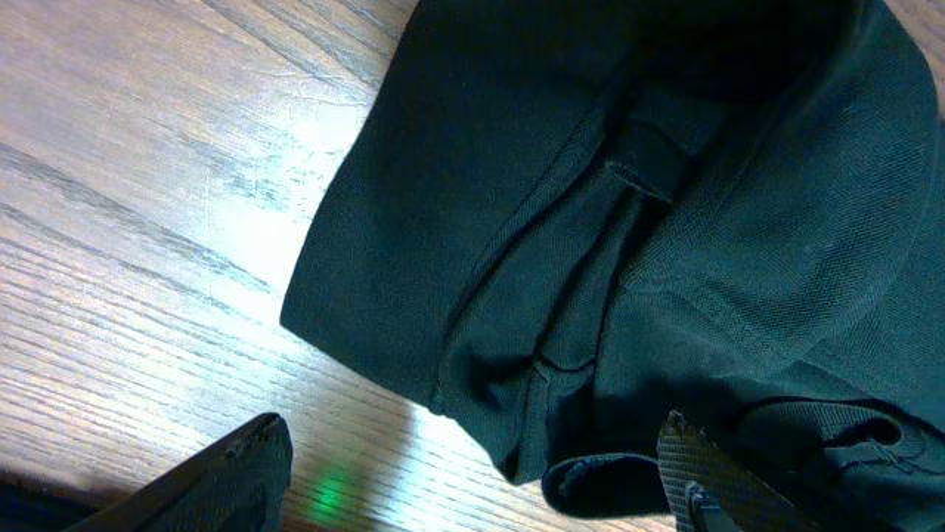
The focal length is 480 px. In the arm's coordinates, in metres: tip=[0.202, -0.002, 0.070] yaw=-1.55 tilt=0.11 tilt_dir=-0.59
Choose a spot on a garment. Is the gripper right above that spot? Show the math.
Garment: at (625, 241)
Where the gripper would land: (459, 289)
Gap right in the picture ~ 0.051 m
Gap up in the picture ~ 0.020 m
Picture right, in the arm's axes = (cos(yaw), sin(yaw)) = (cos(-1.55), sin(-1.55)) = (0.021, -1.000)
Picture up, in the arm's axes = (-sin(yaw), cos(yaw)) = (1.000, 0.021)
Move = gap right * picture right + gap up * picture up = 0.051 * (0.021, -1.000) + 0.020 * (1.000, 0.021) = (0.021, -0.051) m
Target = tip + move = (0.202, -0.002) + (0.021, -0.051) = (0.223, -0.053) m
Distance to move = sqrt(0.021**2 + (-0.051)**2) = 0.055 m
Lined up (within 0.02 m)? 0.055 >= 0.02, so no
